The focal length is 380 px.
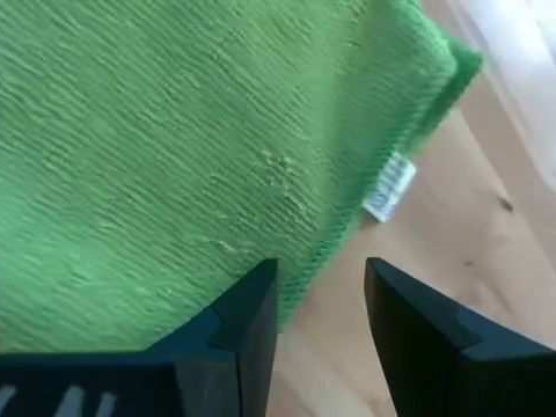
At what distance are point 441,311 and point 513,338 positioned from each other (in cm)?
1.3

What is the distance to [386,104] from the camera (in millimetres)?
119

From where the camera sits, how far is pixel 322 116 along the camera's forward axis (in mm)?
115

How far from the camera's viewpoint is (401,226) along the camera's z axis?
0.126m

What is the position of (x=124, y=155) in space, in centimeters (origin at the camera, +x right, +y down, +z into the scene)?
(-4.2, -1.4, 10.3)

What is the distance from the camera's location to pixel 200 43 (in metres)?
0.104

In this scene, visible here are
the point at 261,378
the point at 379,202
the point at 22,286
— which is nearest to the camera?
the point at 261,378

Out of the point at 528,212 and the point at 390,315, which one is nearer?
the point at 390,315

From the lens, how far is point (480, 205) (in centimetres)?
13.3

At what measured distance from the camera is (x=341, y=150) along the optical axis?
118 millimetres

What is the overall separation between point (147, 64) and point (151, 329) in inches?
2.88

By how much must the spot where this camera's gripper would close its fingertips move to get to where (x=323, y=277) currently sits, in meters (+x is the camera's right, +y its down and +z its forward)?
(0.002, 0.003, 0.012)

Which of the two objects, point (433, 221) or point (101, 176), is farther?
point (433, 221)

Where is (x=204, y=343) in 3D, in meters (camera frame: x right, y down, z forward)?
(-0.012, 0.022, 0.060)

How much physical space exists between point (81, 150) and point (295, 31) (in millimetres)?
69

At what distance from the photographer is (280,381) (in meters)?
0.120

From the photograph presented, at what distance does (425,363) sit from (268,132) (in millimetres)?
72

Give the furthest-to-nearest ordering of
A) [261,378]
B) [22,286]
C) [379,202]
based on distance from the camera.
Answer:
1. [379,202]
2. [22,286]
3. [261,378]

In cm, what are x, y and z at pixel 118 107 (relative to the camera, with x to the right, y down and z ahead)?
(-4.3, -2.7, 10.2)

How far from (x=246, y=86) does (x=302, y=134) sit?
22 mm

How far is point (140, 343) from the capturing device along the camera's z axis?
10.5 cm

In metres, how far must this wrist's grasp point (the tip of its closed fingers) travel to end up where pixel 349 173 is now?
0.033

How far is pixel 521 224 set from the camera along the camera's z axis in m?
0.138

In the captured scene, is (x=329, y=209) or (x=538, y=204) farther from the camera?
(x=538, y=204)

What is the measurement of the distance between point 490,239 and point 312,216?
0.233ft

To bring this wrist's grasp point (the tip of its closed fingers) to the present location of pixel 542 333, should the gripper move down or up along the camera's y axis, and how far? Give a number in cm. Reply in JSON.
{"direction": "down", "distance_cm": 3.0}

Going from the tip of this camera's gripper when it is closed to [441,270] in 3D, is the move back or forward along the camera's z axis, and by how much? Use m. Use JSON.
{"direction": "forward", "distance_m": 0.022}
